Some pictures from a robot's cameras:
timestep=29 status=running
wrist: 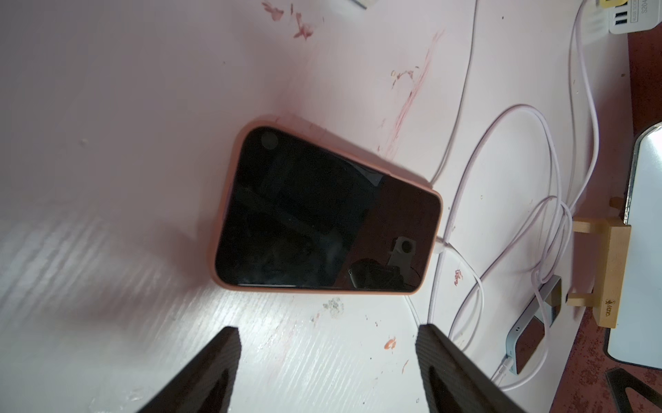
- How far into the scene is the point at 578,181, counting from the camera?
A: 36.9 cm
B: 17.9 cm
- A
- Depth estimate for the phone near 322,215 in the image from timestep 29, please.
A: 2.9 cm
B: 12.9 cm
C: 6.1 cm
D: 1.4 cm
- B
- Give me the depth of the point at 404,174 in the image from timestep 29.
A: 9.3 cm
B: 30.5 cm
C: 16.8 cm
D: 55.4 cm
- C
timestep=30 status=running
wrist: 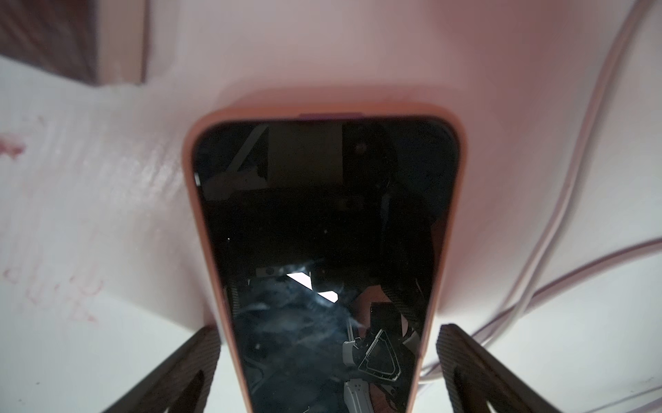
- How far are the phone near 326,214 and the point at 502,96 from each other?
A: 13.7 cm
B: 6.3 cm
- B
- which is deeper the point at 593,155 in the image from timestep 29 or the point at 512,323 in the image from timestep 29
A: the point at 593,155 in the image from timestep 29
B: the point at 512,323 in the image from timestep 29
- A
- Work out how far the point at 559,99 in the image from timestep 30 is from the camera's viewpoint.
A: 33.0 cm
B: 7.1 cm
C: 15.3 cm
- B
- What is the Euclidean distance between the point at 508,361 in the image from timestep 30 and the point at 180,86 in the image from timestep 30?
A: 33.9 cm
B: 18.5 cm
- B
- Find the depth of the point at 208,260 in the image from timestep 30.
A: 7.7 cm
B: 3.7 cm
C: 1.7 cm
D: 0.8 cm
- A
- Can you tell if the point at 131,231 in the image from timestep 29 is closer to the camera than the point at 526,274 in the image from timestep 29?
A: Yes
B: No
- A
